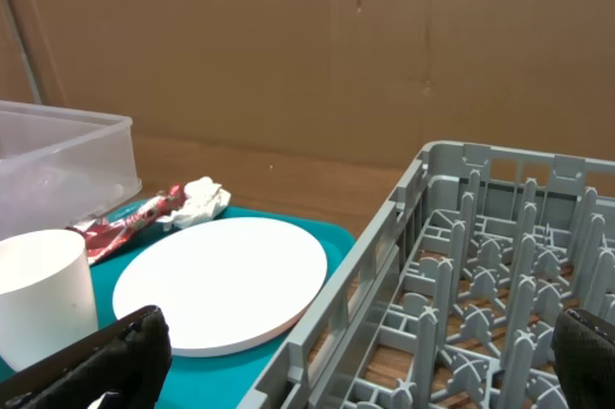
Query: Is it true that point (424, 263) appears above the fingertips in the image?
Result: yes
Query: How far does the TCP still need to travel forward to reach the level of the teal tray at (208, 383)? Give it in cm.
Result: 13.6 centimeters
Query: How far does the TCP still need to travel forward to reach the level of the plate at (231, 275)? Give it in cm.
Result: 25.5 centimeters
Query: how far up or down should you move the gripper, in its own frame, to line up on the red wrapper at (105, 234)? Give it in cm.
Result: down 16.1 centimeters
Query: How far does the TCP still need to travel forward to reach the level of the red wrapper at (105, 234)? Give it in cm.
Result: 29.6 centimeters
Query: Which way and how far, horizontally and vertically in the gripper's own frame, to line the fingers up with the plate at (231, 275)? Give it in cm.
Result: left 13.0 centimeters, down 18.2 centimeters
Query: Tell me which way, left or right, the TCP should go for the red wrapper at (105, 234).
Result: left
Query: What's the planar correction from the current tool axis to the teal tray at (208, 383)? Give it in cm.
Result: left 11.2 centimeters, down 18.7 centimeters
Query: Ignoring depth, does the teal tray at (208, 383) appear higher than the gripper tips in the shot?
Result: no
